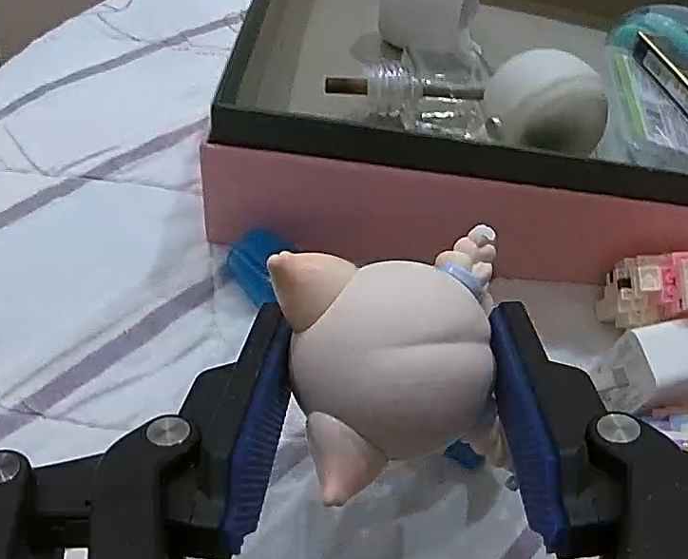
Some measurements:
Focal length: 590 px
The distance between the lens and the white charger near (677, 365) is 6in.
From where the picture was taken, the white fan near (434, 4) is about 10in away.
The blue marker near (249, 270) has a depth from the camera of 7in.
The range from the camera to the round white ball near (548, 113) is 7in.
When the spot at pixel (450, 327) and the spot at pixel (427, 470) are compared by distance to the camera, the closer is the spot at pixel (450, 327).
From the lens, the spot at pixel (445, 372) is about 4in away.
